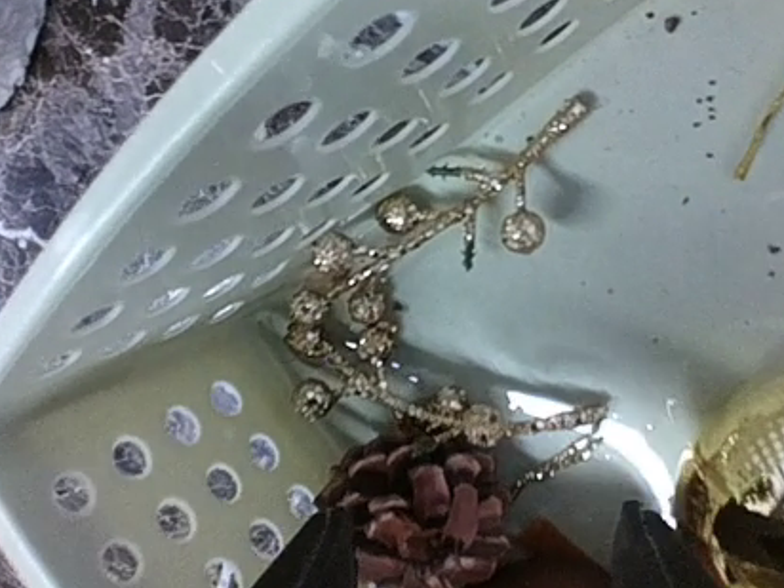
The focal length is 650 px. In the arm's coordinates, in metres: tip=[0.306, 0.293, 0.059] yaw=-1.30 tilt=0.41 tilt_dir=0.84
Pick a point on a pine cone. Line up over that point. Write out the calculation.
Pine cone: at (427, 501)
Going straight down, the gripper lands at: (529, 439)
Offset right in the image: about -0.016 m
Offset up in the image: about -0.007 m
Image right, in the arm's axes = (cos(yaw), sin(yaw)) = (cos(-1.30), sin(-1.30)) = (0.267, -0.964)
Image up, in the arm's axes = (-sin(yaw), cos(yaw)) = (0.964, 0.267)
Move = offset right * image right + offset up * image up = -0.016 * (0.267, -0.964) + (-0.007) * (0.964, 0.267) = (-0.011, 0.014) m
Target = tip + move = (0.306, 0.293) + (-0.011, 0.014) = (0.295, 0.307) m
Length of the move = sqrt((-0.011)^2 + 0.014^2) = 0.018 m
Lined up already (within 0.02 m)? 0.018 < 0.02, so yes
